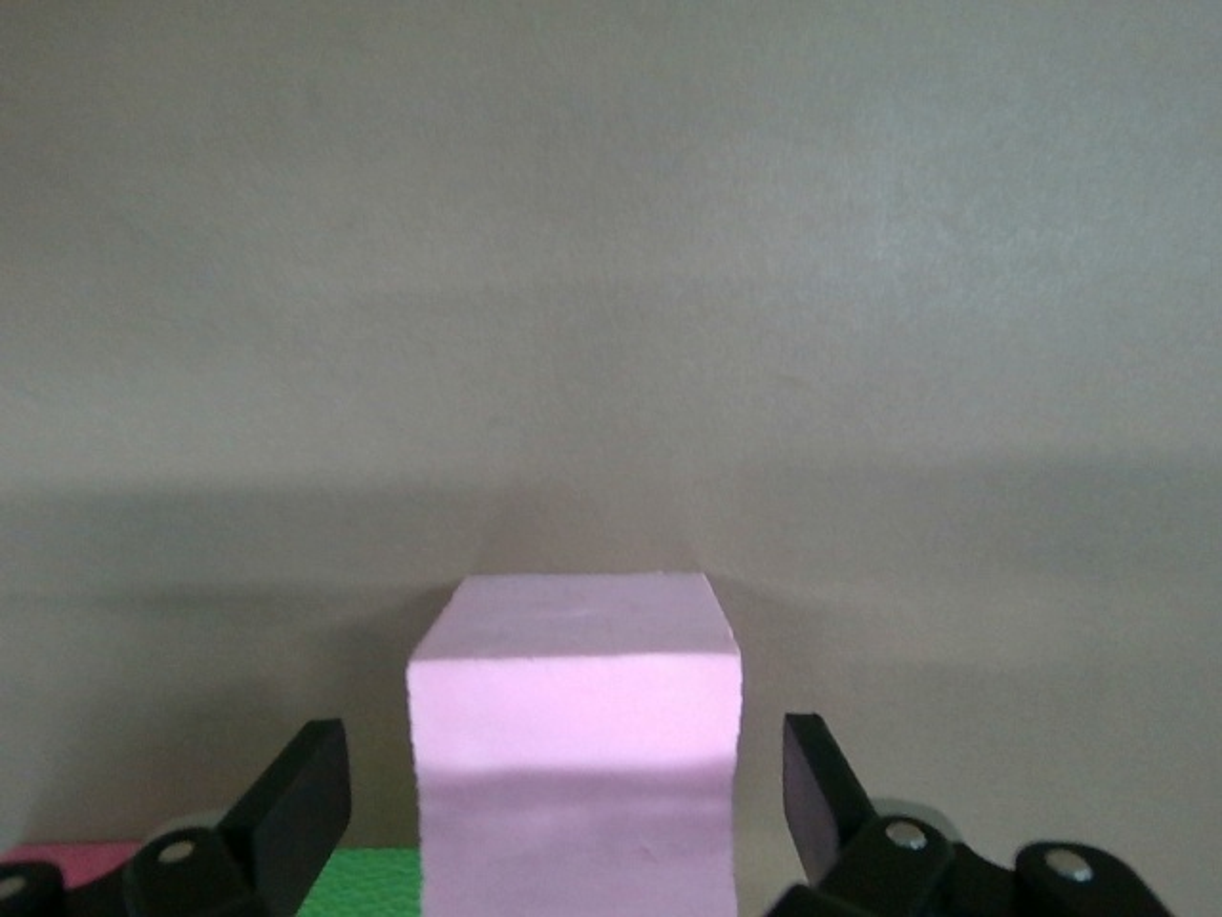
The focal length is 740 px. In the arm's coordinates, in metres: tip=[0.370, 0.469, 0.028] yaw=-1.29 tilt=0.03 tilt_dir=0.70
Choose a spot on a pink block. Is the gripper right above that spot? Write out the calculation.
Pink block: pixel (573, 755)
Spot straight below the gripper: (567, 730)
Error right in the image ≈ 0.004 m
Error up in the image ≈ 0.011 m (as if seen from straight overhead; perspective puts the point's pixel below the landing spot)
Image right, in the arm's axes = (cos(yaw), sin(yaw)) = (cos(-1.29), sin(-1.29)) = (0.277, -0.961)
Image up, in the arm's axes = (-sin(yaw), cos(yaw)) = (0.961, 0.277)
Move = error right · image right + error up · image up = 0.004 · (0.277, -0.961) + 0.011 · (0.961, 0.277) = (0.012, -0.001) m
Target = tip + move = (0.370, 0.469) + (0.012, -0.001) = (0.382, 0.468) m
Length of the move = √(0.012² + (-0.001)²) = 0.012 m
Lined up (within 0.02 m)? 0.012 < 0.02, so yes
